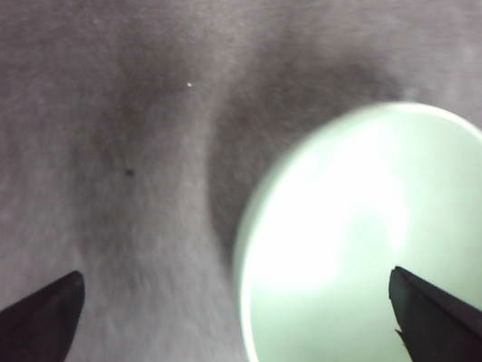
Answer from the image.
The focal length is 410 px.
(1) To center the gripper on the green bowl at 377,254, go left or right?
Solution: right
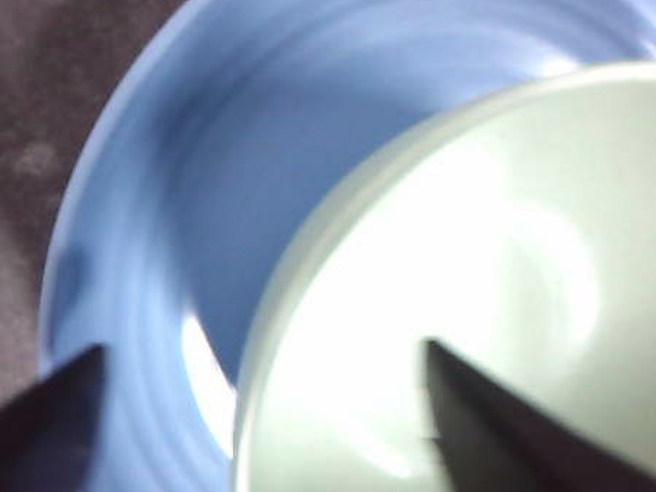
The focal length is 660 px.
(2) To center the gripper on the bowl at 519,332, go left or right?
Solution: right
